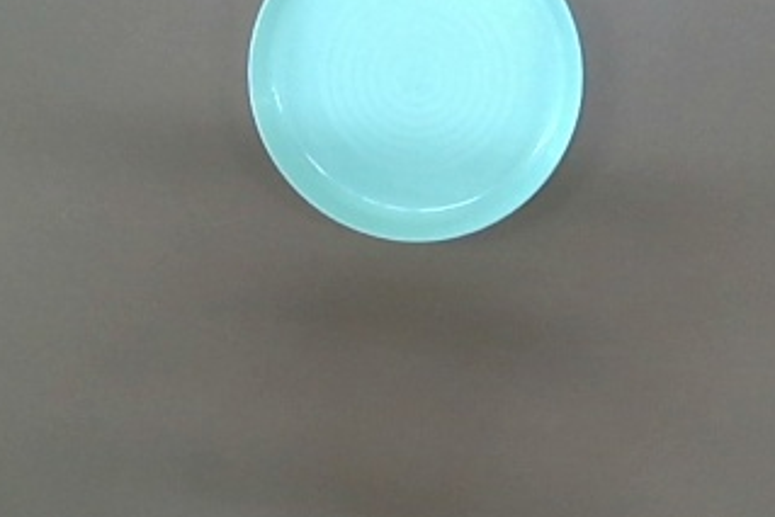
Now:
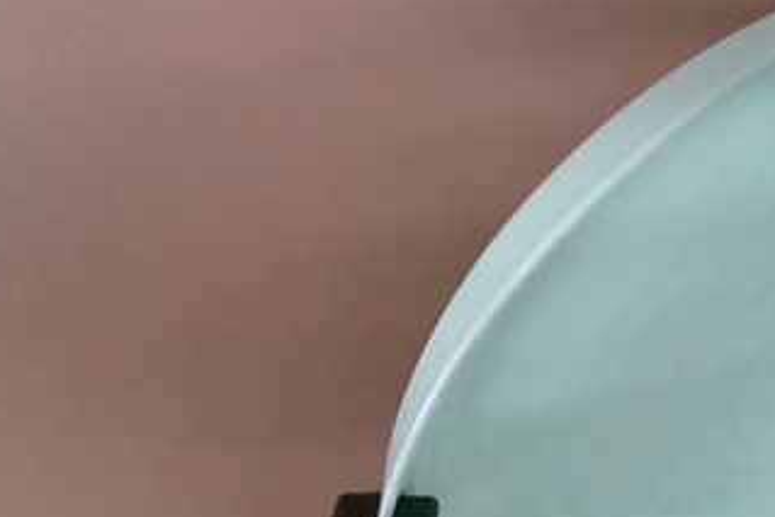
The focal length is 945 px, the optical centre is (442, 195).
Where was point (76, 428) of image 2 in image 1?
[229, 192]
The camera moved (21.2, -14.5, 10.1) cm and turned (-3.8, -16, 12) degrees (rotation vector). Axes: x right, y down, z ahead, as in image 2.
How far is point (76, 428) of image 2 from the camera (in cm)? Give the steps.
In image 1: (229, 192)
Lens distortion: small
Without the rotation = (229, 192) rotated by (3.8, 16, -12) degrees = (492, 146)
Disparity in x = 492 - 76 = 416 px
Pixels from centre = 492 - 442 = 50 px
Depth = (focal length * move right - pixels from centre * move ahead) / disparity = (945 * 21.2 - 50 * 10.1) / 416 = (20034 - 505) / 416 = 19529 / 416 = 46.9 cm
